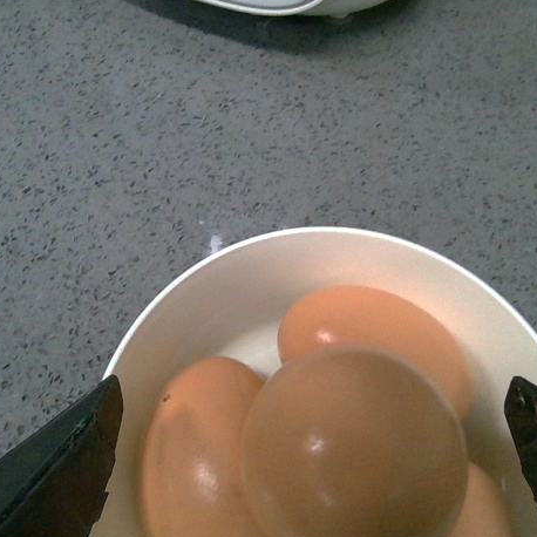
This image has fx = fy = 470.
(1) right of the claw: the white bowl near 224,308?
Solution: No.
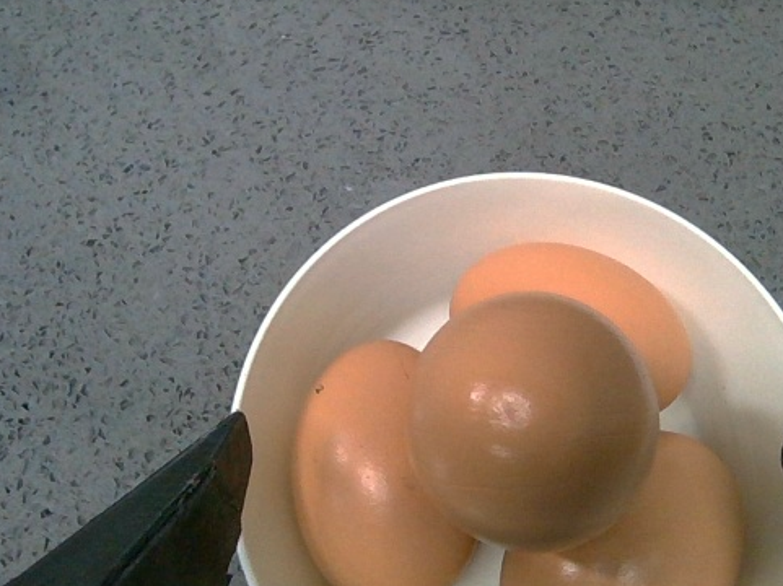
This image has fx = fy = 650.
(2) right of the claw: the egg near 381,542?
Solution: No.
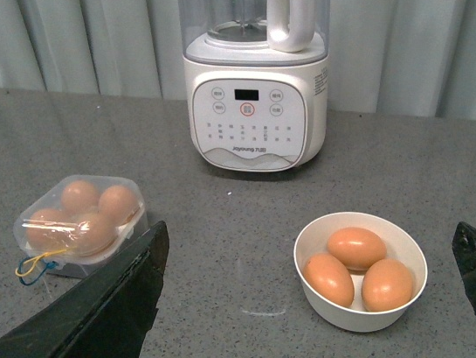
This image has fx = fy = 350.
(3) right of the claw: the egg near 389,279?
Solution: Yes.
